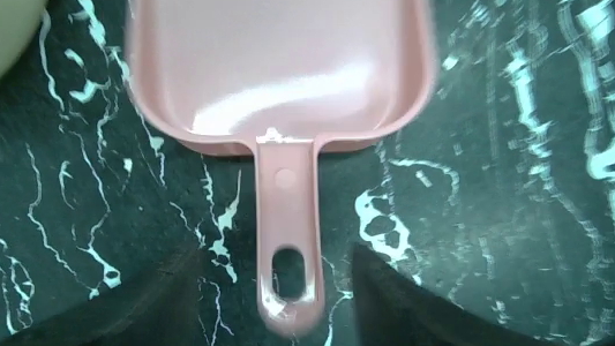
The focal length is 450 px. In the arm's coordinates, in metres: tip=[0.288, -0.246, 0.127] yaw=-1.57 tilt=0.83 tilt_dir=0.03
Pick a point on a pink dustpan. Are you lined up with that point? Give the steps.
Pink dustpan: pixel (277, 28)
Where the gripper would land if it went straight down: (282, 223)
Error right in the image ~ -0.003 m
Error up in the image ~ 0.107 m
Image right, in the arm's axes = (cos(yaw), sin(yaw)) = (cos(-1.57), sin(-1.57)) = (0.001, -1.000)
Image up, in the arm's axes = (-sin(yaw), cos(yaw)) = (1.000, 0.001)
Move = error right * image right + error up * image up = -0.003 * (0.001, -1.000) + 0.107 * (1.000, 0.001) = (0.107, 0.003) m
Goal = tip + move = (0.288, -0.246) + (0.107, 0.003) = (0.395, -0.243) m
Distance to move = sqrt(0.107**2 + 0.003**2) = 0.107 m
Lined up (within 0.02 m)? 0.107 >= 0.02, so no
